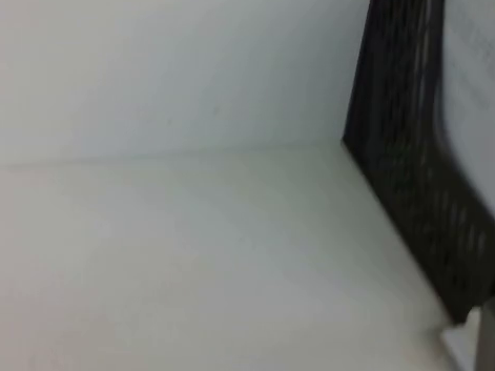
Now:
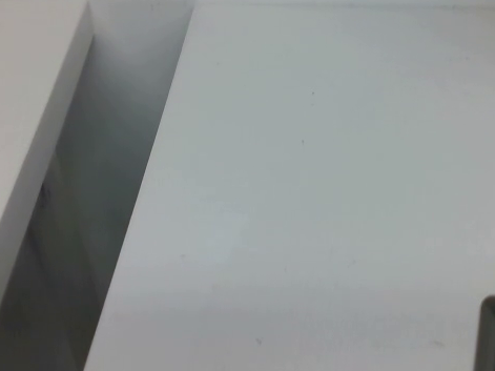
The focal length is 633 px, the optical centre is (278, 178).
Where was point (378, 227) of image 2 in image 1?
out of view
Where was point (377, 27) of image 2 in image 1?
[107, 196]
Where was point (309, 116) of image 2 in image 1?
[33, 329]
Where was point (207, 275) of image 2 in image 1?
out of view
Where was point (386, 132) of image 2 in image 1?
[113, 336]
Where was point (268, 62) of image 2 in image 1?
out of view
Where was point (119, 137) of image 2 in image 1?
out of view
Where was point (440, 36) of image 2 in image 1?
[168, 200]
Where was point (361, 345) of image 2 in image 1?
out of view
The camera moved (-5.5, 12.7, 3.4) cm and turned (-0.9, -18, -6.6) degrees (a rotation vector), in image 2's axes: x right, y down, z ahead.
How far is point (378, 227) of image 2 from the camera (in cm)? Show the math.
Same point in image 1: out of view, so can't triangulate
Depth ≈ 35.3 cm
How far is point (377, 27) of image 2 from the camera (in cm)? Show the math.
Same point in image 1: (107, 196)
Lens distortion: small
Corrected for the turn = (107, 196) rotated by (0.9, 18, 6.6) degrees = (309, 178)
Parallax in y = 178 − 27 = 151 px
Pixels from centre = 178 − 178 = 0 px
Depth = (focal length × move down − pixels from centre × move ahead) ÷ parallax = (633 × 12.7 − 0 × 3.4) ÷ 151 = (8039.1 − 0) ÷ 151 = 8039.1 ÷ 151 = 53.2 cm
